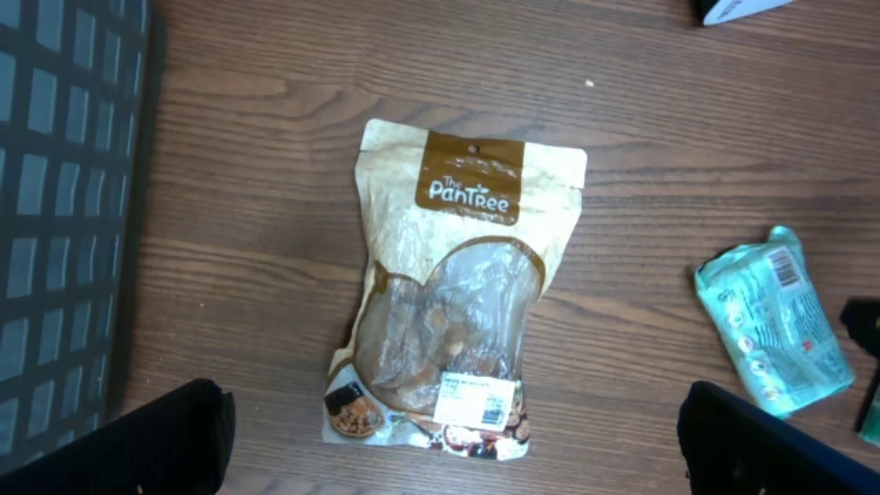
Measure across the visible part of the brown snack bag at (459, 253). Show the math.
True span ≈ 21.6 cm
Opposite edges: (433, 447), (475, 140)
Apparent span = √((475 - 433)² + (447 - 140)²) = 310 px
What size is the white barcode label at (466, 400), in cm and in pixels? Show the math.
True span ≈ 4.7 cm
Opposite edges: (439, 396), (509, 407)
Apparent span = √((509 - 439)² + (407 - 396)²) = 71 px
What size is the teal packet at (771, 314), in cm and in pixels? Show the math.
True span ≈ 12.0 cm
Opposite edges: (737, 246), (815, 401)
Apparent span = √((815 - 737)² + (401 - 246)²) = 174 px
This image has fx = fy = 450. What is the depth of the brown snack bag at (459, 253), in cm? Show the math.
Depth = focal length · true span / apparent span = 450 · 21.6 / 310 = 31.4 cm
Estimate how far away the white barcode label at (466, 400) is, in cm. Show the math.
Depth = focal length · true span / apparent span = 450 · 4.7 / 71 = 29.8 cm
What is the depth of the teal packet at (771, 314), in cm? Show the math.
Depth = focal length · true span / apparent span = 450 · 12.0 / 174 = 31.0 cm
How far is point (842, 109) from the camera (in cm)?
34.5
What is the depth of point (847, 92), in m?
0.345
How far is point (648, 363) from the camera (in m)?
0.339
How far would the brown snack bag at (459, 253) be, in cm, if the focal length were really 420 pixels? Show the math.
Depth = focal length · true span / apparent span = 420 · 21.6 / 310 = 29.3 cm
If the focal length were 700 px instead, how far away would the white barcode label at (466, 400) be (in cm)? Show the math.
Depth = focal length · true span / apparent span = 700 · 4.7 / 71 = 46.3 cm
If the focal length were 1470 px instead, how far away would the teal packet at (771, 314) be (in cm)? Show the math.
Depth = focal length · true span / apparent span = 1470 · 12.0 / 174 = 101.4 cm
